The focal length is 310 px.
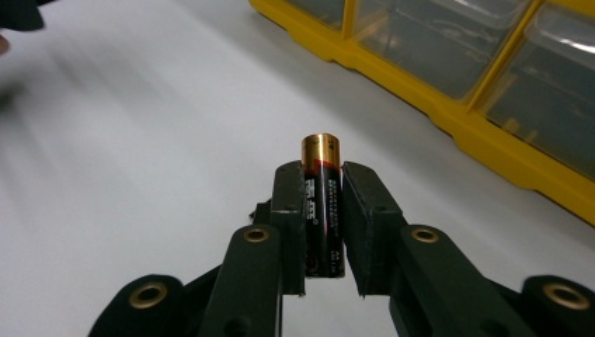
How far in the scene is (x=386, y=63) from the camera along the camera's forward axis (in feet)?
0.822

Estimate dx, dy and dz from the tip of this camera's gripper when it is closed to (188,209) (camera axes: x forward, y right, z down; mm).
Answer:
(100, -84, 23)

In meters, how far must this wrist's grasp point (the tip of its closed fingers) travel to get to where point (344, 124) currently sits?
0.145

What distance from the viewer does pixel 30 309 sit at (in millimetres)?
180

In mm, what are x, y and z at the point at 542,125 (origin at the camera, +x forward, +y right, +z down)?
(189, 153, -26)

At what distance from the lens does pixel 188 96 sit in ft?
0.896

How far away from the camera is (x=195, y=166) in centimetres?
23.2

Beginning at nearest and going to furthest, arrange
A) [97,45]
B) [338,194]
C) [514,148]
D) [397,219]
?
[397,219] → [338,194] → [514,148] → [97,45]

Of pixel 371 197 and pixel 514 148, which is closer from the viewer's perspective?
pixel 371 197

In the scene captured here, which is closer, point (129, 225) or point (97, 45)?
point (129, 225)

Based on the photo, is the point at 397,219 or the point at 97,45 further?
the point at 97,45

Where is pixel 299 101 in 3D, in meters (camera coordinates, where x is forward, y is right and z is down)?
(0.264, 0.002, -0.057)

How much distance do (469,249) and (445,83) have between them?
0.385ft

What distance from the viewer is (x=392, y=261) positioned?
0.074 metres

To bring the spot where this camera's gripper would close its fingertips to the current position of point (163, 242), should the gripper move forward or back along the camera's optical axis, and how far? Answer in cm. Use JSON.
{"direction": "forward", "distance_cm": 8.8}

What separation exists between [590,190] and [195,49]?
1.096 feet

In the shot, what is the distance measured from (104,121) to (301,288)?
0.845 ft

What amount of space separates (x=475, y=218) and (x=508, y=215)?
0.89 inches

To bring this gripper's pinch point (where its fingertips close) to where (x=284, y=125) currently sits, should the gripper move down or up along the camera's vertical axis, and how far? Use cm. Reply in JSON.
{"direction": "up", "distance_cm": 4.1}

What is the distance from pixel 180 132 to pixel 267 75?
0.095 m

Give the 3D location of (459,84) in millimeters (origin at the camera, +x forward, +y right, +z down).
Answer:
(214, 115, -59)

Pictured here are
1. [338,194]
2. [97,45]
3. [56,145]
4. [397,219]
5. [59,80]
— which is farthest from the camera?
[97,45]

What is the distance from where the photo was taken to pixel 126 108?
267mm

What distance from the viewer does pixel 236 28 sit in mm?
325

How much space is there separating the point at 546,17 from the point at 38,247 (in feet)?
1.059

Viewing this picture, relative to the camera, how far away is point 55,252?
0.199 meters

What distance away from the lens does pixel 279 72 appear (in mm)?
285
